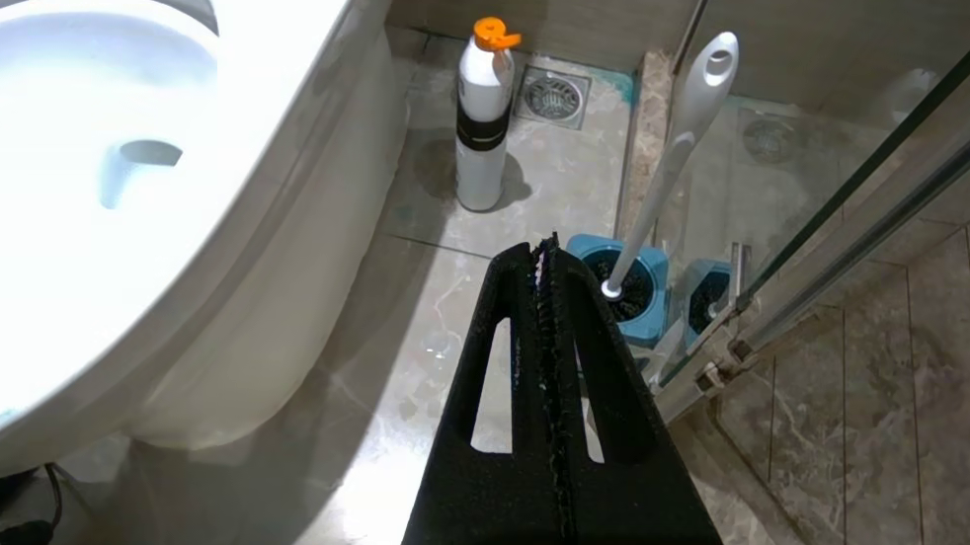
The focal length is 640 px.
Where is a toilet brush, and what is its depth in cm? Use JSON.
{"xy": [630, 268], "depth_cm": 58.6}
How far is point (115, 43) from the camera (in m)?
0.53
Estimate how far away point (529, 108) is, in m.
0.89
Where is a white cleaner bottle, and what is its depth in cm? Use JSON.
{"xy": [485, 70], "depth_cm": 61.9}
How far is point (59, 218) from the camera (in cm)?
53.1
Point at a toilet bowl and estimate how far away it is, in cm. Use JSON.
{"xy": [121, 100], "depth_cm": 55.9}
